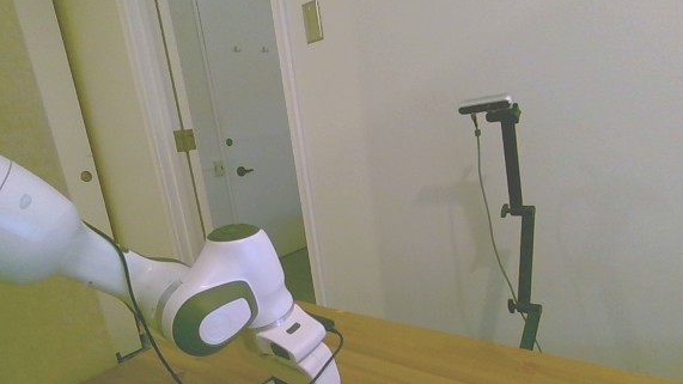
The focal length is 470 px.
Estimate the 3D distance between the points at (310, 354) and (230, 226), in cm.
20.1
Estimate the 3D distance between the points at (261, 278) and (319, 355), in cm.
13.3
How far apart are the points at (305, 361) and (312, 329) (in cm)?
4.3
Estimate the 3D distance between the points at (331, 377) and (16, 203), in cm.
42.0
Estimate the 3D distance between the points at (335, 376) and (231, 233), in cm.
24.2
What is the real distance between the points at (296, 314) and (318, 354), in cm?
6.6
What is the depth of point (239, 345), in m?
0.751
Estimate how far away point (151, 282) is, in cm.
61.4
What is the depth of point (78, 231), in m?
0.481
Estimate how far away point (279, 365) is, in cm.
69.0
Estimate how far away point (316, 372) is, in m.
0.625
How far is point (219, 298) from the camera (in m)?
0.558
